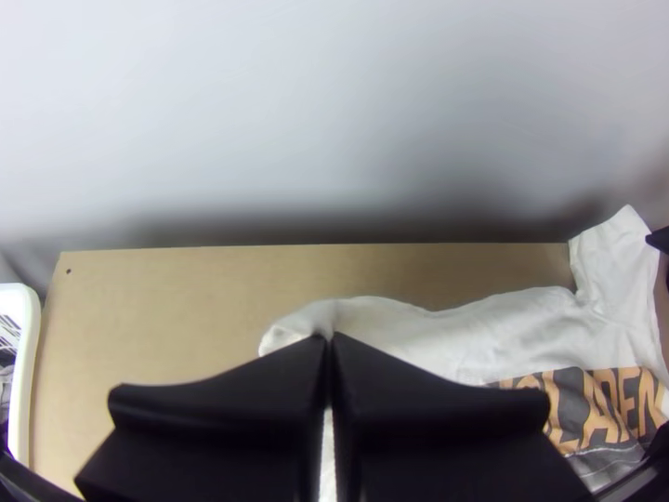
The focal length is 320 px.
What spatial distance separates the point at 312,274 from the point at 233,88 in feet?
0.670

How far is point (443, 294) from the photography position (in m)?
0.309

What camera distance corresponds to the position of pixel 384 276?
31.1 cm

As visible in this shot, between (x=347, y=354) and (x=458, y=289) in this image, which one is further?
(x=458, y=289)

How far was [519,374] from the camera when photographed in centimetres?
24.6

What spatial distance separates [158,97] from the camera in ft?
0.890

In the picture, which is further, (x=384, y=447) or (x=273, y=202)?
(x=273, y=202)

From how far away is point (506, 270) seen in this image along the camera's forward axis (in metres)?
0.341

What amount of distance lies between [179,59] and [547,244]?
0.503 metres

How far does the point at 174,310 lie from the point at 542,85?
0.478 metres

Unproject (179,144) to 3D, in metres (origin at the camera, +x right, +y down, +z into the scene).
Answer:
(-0.177, -0.123, 0.323)

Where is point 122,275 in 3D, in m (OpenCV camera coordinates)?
(-0.211, 0.024, 0.268)

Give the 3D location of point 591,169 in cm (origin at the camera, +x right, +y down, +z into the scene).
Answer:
(45.4, -14.6, 41.7)

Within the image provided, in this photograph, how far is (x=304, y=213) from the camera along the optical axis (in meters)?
0.440

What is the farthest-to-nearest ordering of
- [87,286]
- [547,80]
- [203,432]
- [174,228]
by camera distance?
1. [174,228]
2. [547,80]
3. [87,286]
4. [203,432]

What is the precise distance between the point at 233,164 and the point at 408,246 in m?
0.223

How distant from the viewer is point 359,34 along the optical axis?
0.828 ft

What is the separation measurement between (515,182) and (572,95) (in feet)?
0.564

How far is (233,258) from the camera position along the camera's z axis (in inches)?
11.75

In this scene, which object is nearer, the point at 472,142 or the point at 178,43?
the point at 178,43

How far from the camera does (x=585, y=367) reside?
26.4 cm

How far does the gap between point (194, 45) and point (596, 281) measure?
54.7cm

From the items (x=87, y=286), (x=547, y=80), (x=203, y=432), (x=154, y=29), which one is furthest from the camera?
(x=547, y=80)
